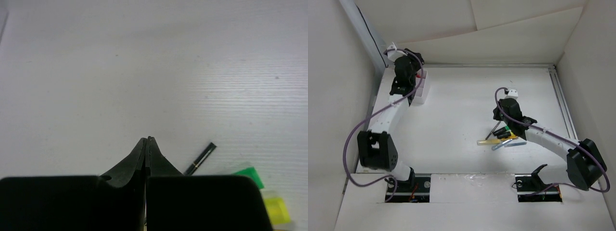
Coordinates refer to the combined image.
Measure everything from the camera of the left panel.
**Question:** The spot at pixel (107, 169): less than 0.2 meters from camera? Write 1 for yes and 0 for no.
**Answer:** 0

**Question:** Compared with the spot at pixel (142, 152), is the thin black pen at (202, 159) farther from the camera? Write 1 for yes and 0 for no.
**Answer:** 1

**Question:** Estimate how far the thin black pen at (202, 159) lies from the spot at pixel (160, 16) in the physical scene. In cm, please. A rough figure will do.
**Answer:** about 22 centimeters

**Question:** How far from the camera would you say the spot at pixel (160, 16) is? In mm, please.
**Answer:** about 288 millimeters

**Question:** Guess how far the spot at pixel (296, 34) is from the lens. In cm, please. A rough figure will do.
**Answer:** about 23 centimeters

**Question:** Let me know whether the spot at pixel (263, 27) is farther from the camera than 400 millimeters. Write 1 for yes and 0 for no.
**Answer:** 0

